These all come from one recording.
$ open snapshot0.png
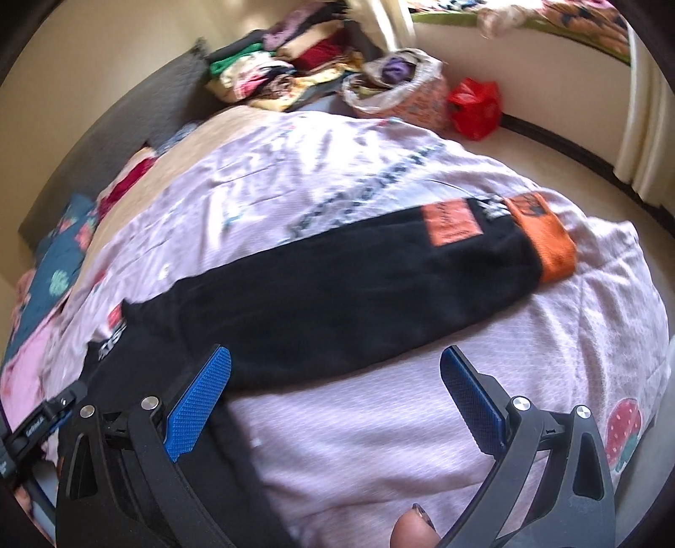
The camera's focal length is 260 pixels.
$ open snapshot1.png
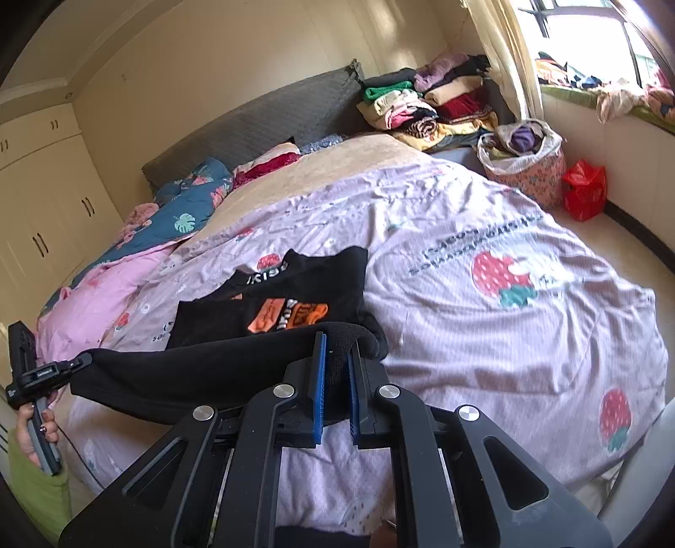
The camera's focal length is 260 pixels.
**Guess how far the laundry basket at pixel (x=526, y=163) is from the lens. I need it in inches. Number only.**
38.4

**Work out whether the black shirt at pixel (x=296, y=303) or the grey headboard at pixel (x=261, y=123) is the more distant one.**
grey headboard

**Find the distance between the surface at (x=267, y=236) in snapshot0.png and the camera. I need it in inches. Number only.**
11.0

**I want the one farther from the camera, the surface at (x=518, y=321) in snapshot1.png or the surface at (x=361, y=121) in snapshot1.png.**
surface at (x=361, y=121) in snapshot1.png

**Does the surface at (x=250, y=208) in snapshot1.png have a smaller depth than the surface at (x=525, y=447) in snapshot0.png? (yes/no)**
No.

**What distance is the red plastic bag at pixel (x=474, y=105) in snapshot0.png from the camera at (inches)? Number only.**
35.6

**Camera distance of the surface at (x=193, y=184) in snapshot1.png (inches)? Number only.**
56.1

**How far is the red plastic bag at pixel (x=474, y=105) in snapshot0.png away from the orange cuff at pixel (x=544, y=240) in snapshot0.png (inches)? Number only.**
47.2

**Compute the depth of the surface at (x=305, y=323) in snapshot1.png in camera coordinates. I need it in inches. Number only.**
12.9

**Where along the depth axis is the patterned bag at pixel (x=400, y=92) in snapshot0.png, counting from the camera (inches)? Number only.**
38.1

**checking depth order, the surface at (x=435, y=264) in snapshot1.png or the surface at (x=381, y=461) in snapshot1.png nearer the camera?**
surface at (x=381, y=461) in snapshot1.png

